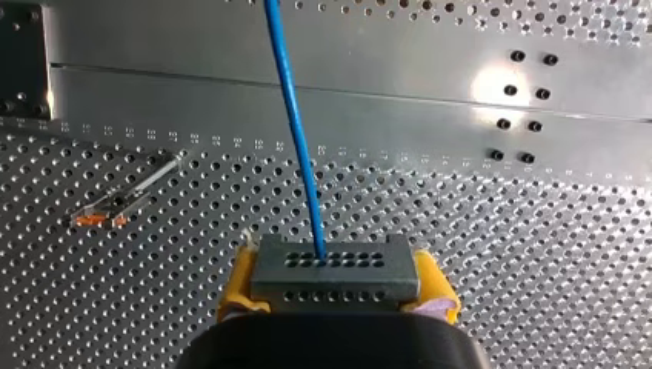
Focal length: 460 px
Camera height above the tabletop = 43.4 cm.
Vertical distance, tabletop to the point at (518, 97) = 0.0 cm.
